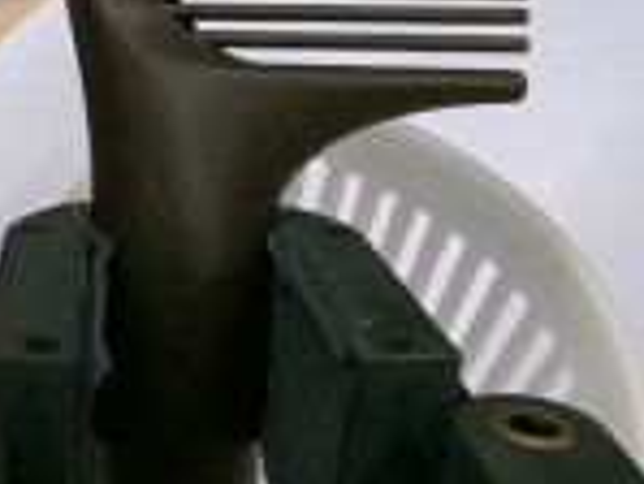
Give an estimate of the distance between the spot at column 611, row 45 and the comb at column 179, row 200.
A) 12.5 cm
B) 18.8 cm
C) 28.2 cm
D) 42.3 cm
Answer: C
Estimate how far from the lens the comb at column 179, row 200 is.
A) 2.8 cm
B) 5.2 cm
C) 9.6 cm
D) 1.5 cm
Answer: C
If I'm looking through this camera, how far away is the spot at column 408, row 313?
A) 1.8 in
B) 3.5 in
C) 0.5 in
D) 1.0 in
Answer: B
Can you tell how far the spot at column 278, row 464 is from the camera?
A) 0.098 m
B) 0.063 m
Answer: A
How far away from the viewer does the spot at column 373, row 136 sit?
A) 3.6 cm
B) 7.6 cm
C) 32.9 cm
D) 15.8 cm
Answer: D
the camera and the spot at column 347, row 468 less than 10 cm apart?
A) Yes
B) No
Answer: A
